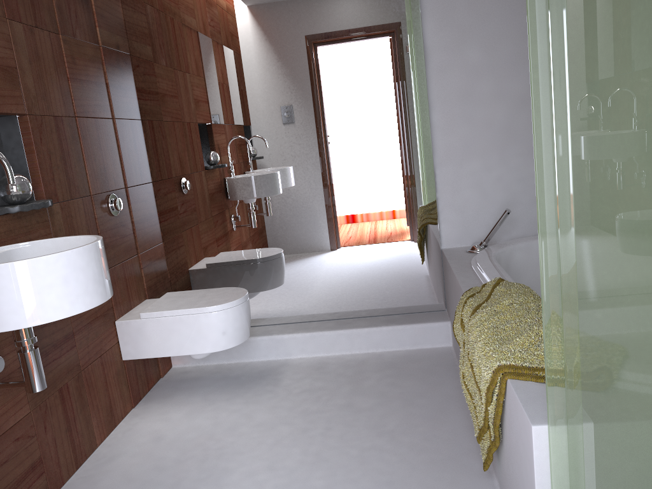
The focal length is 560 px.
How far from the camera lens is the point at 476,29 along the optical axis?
265cm

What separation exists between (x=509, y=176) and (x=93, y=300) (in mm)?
2032

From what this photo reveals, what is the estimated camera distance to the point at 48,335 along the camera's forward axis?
1.95m

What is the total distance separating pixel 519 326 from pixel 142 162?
203 centimetres

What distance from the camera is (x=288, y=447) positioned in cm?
203

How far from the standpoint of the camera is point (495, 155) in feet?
9.03

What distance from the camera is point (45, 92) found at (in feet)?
6.82

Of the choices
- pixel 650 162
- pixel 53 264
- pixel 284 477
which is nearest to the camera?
pixel 650 162

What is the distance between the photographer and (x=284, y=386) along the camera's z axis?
2539mm

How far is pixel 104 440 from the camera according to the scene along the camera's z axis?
7.36 feet

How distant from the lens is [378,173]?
2802mm

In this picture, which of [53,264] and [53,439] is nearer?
[53,264]

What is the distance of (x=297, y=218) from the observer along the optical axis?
2886 mm

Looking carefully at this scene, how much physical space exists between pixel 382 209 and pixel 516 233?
67 cm

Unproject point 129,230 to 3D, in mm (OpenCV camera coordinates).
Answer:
(-913, -64, 2626)

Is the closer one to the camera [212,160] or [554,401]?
[554,401]

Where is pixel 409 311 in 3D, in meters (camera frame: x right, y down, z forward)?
(0.43, 0.34, 2.92)

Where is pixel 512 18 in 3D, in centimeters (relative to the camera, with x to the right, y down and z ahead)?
(87, -105, 262)

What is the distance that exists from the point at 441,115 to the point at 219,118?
3.60 ft

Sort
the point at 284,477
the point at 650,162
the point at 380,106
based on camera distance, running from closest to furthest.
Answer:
the point at 650,162
the point at 284,477
the point at 380,106

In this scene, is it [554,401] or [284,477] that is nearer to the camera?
[554,401]

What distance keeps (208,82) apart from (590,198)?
7.54 feet

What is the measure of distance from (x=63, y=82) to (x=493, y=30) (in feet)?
6.22
